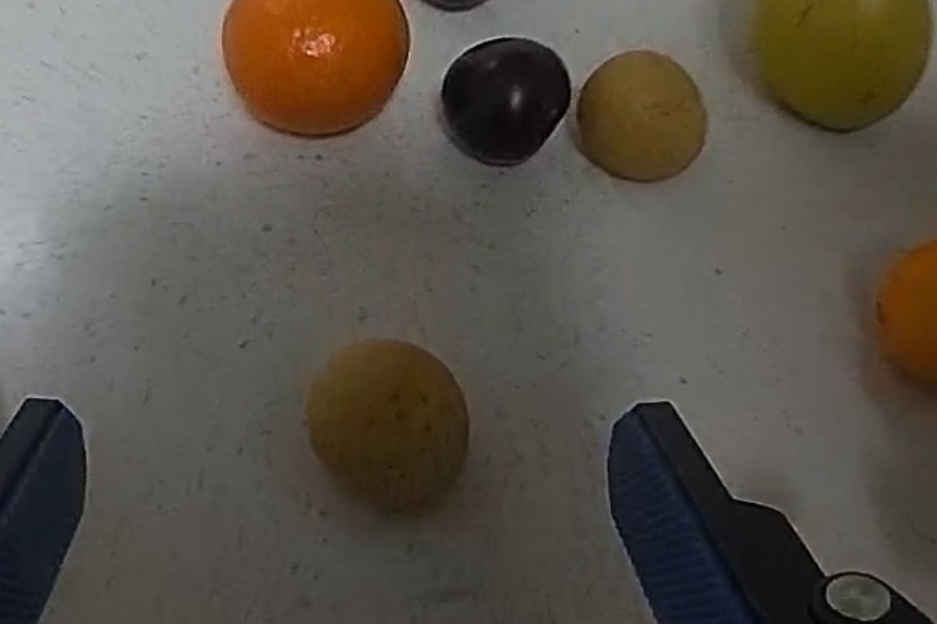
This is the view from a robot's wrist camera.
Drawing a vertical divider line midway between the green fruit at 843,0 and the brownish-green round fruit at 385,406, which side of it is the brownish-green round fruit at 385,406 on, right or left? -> left
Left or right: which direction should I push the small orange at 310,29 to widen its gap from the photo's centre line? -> left
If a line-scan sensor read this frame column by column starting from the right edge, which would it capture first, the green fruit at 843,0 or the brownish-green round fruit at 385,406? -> the green fruit
